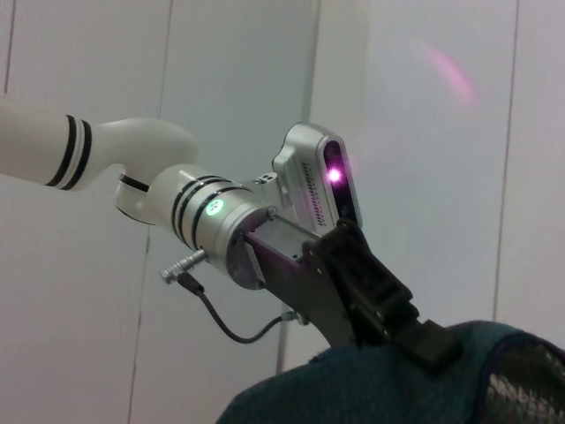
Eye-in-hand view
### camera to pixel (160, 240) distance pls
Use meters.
Pixel (160, 240) sits about 1.222 m away.

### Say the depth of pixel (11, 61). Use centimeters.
Roughly 114.1 cm.

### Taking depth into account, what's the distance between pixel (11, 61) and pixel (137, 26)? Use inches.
Around 10.7 in.

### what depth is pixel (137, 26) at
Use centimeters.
Approximately 118.6 cm.

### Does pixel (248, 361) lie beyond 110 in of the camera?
No

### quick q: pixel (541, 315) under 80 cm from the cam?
Yes

